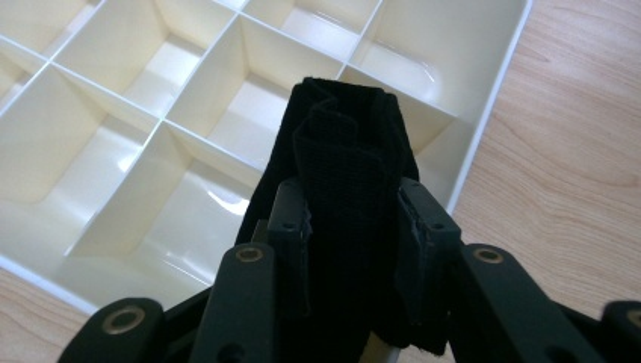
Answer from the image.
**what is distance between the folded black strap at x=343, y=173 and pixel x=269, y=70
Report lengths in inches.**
~5.0 inches

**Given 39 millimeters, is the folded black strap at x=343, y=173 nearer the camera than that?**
no

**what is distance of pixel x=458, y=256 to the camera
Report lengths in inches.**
About 2.8 inches.

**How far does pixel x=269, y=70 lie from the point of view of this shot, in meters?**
About 0.185 meters from the camera.

